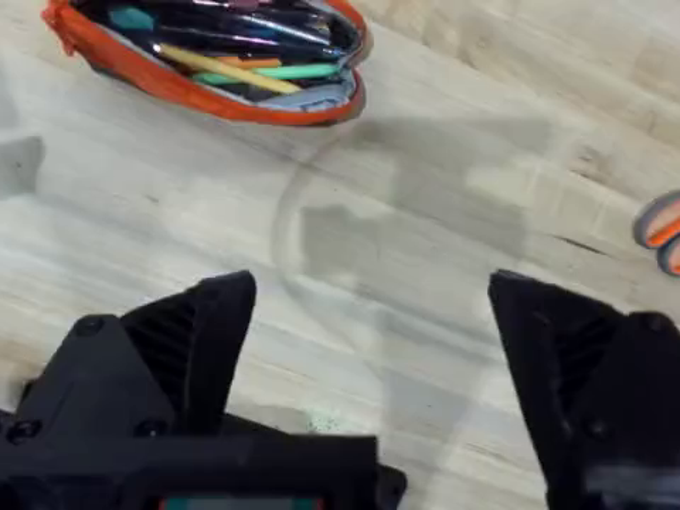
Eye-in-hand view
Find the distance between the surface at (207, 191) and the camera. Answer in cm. 45.8cm
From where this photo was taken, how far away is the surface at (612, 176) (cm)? 45.9cm
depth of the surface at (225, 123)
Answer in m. 0.446m
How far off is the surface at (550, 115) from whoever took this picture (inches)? 17.6in
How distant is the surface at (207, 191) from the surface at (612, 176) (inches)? 14.3in
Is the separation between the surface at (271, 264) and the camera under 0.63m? Yes
